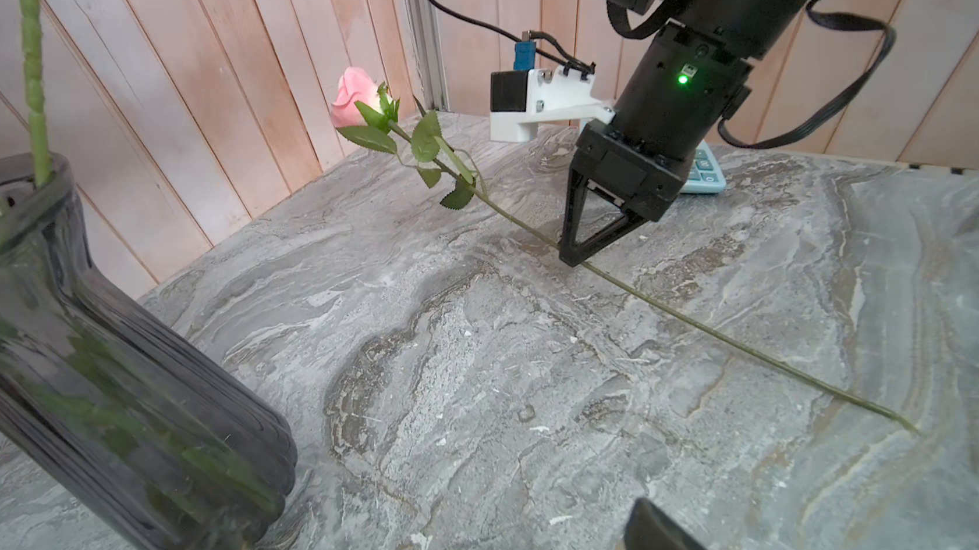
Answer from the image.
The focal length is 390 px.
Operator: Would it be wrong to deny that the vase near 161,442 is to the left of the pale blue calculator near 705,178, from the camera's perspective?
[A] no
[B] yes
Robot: [B] yes
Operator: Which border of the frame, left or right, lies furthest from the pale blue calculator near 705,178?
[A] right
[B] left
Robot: [B] left
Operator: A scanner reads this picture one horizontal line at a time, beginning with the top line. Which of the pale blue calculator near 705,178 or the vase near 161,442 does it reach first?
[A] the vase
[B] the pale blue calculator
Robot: [B] the pale blue calculator
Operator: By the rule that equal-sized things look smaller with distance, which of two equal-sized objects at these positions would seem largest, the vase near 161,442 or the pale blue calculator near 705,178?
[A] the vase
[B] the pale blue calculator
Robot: [A] the vase
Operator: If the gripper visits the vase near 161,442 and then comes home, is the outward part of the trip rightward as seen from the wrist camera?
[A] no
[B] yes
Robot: [A] no
